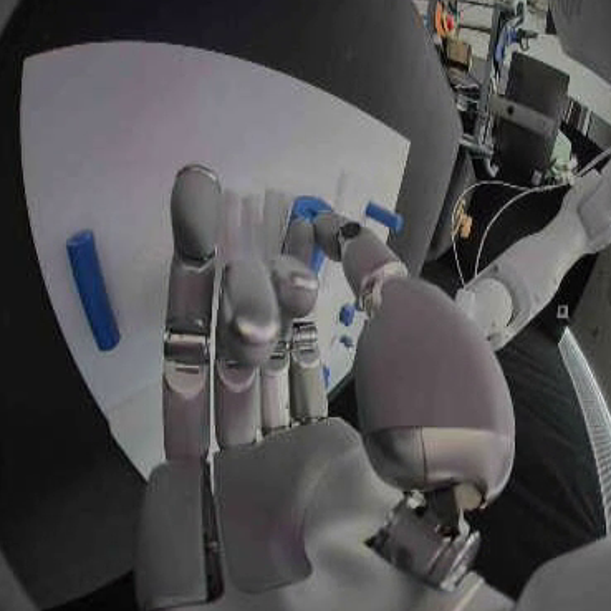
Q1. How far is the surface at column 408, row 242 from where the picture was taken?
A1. 18.0in

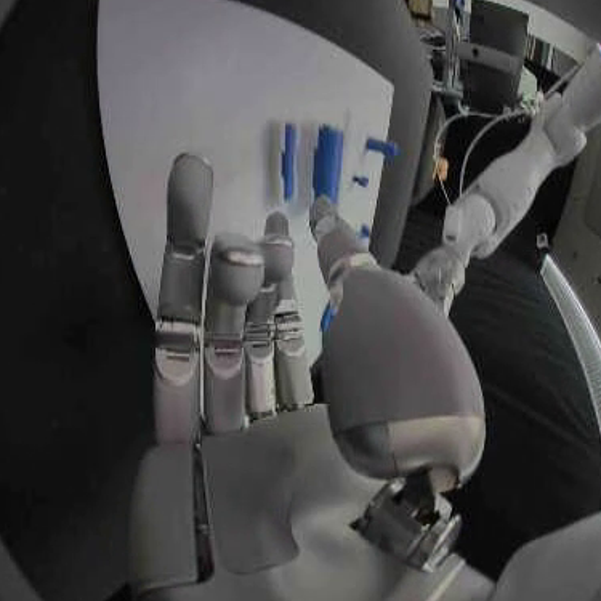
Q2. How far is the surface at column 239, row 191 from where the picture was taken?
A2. 5.7in

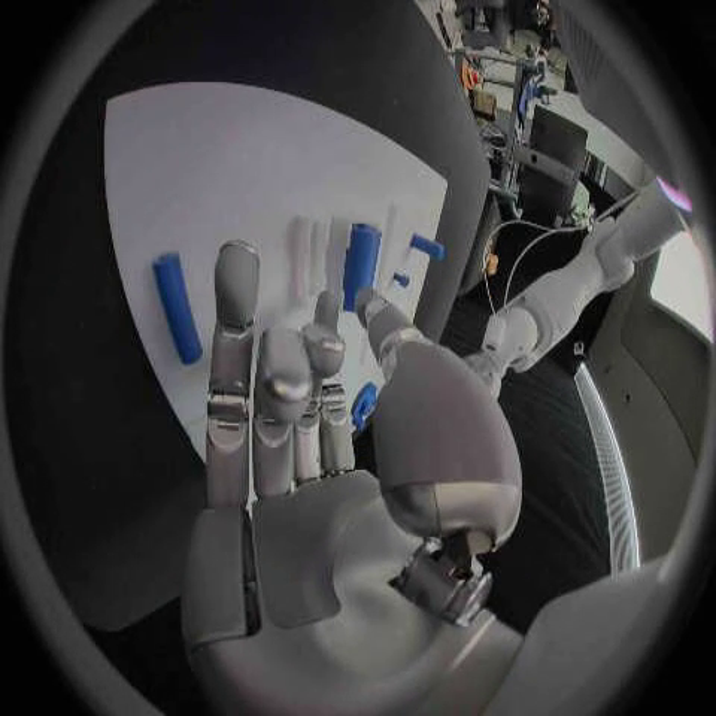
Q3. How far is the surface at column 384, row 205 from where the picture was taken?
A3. 7.1in

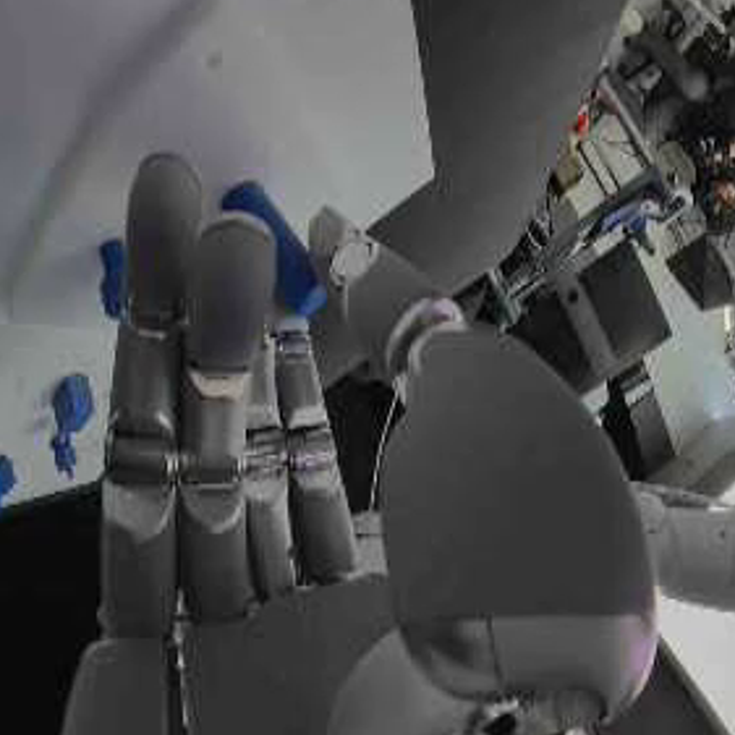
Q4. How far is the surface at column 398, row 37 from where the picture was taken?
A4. 4.1in

